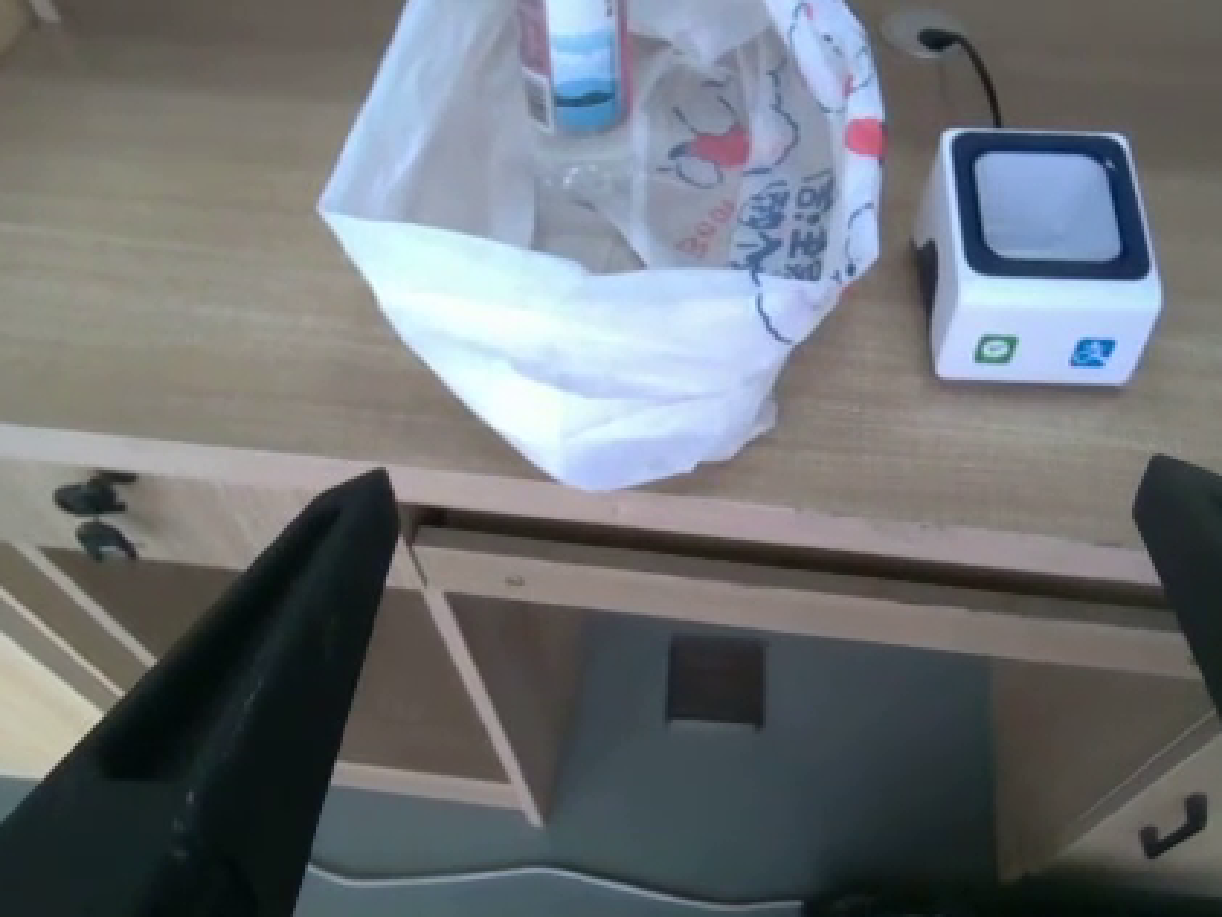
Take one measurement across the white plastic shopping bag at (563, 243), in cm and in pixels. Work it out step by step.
Physical size ≈ 22.9 cm
Edge pixels: (341, 243), (878, 243)
Size in pixels = 878 − 341 = 537 px
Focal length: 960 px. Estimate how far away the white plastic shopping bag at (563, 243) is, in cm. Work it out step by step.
Depth = focal length × physical size ÷ size in pixels = 960 × 22.9 ÷ 537 = 40.9 cm
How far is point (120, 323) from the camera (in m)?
0.474
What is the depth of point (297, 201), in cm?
52.6
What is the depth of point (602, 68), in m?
0.466
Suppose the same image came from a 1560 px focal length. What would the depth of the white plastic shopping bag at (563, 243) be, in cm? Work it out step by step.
Depth = focal length × physical size ÷ size in pixels = 1560 × 22.9 ÷ 537 = 66.5 cm
